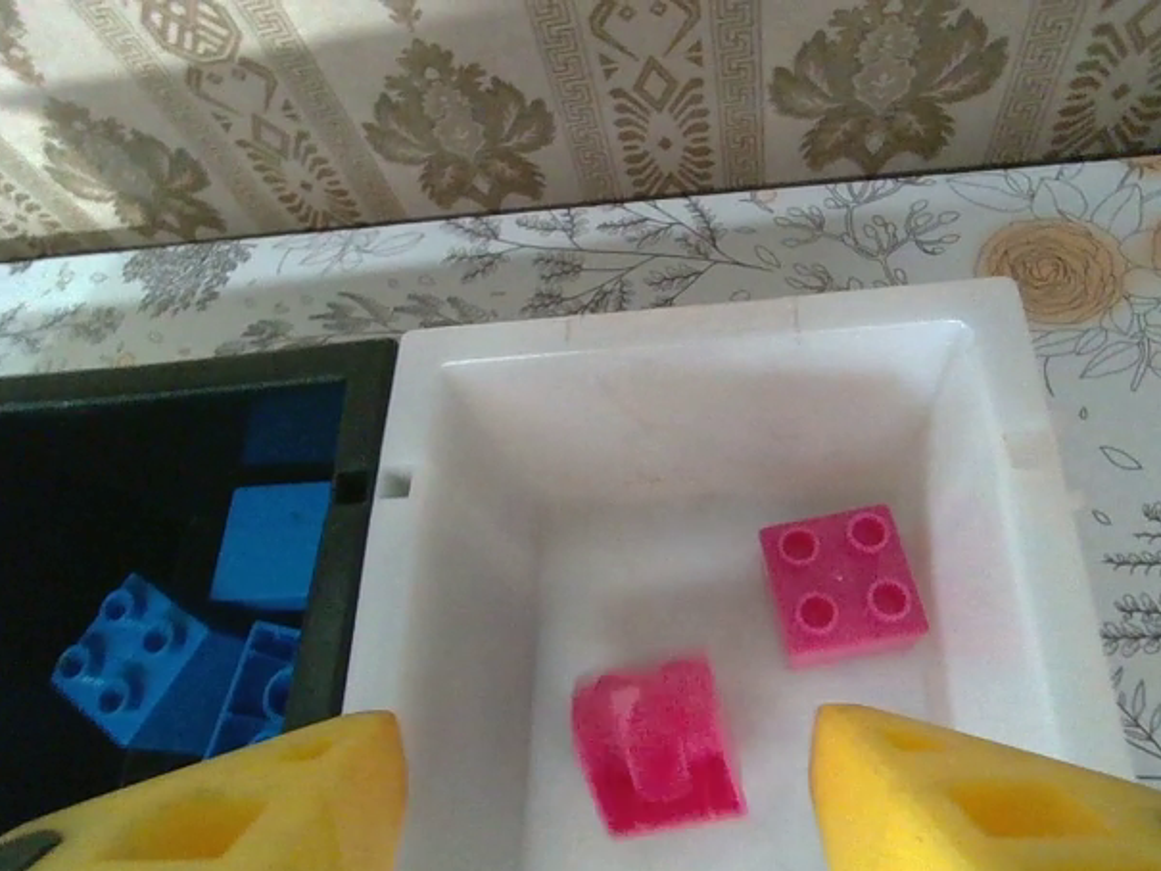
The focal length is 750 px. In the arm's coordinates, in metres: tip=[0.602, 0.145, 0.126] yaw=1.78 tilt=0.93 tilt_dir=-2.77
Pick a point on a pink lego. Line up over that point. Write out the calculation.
Pink lego: at (847, 595)
Where the gripper would land: (683, 785)
Error right in the picture ≈ 0.040 m
Error up in the picture ≈ 0.040 m
Picture right, in the arm's axes = (cos(yaw), sin(yaw)) = (cos(1.78), sin(1.78)) = (-0.208, 0.978)
Picture up, in the arm's axes = (-sin(yaw), cos(yaw)) = (-0.978, -0.208)
Move = error right * picture right + error up * picture up = 0.040 * (-0.208, 0.978) + 0.040 * (-0.978, -0.208) = (-0.047, 0.031) m
New position = tip + move = (0.602, 0.145) + (-0.047, 0.031) = (0.555, 0.176) m
Length of the move = sqrt((-0.047)^2 + 0.031^2) = 0.056 m
Lined up already (within 0.02 m)? 0.056 >= 0.02, so no
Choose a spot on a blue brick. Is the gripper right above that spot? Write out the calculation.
Blue brick: at (275, 522)
Where the gripper would land: (683, 785)
Error right in the picture ≈ -0.103 m
Error up in the picture ≈ 0.066 m
Picture right, in the arm's axes = (cos(yaw), sin(yaw)) = (cos(1.78), sin(1.78)) = (-0.208, 0.978)
Picture up, in the arm's axes = (-sin(yaw), cos(yaw)) = (-0.978, -0.208)
Move = error right * picture right + error up * picture up = -0.103 * (-0.208, 0.978) + 0.066 * (-0.978, -0.208) = (-0.043, -0.114) m
New position = tip + move = (0.602, 0.145) + (-0.043, -0.114) = (0.559, 0.031) m
Length of the move = sqrt((-0.043)^2 + (-0.114)^2) = 0.122 m
Lined up (within 0.02 m)? 0.122 >= 0.02, so no
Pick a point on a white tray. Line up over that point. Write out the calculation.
White tray: at (586, 470)
Where the gripper would land: (683, 785)
Error right in the picture ≈ -0.017 m
Error up in the picture ≈ 0.072 m
Picture right, in the arm's axes = (cos(yaw), sin(yaw)) = (cos(1.78), sin(1.78)) = (-0.208, 0.978)
Picture up, in the arm's axes = (-sin(yaw), cos(yaw)) = (-0.978, -0.208)
Move = error right * picture right + error up * picture up = -0.017 * (-0.208, 0.978) + 0.072 * (-0.978, -0.208) = (-0.067, -0.032) m
New position = tip + move = (0.602, 0.145) + (-0.067, -0.032) = (0.535, 0.113) m
Length of the move = sqrt((-0.067)^2 + (-0.032)^2) = 0.074 m
Lined up already (within 0.02 m)? 0.074 >= 0.02, so no
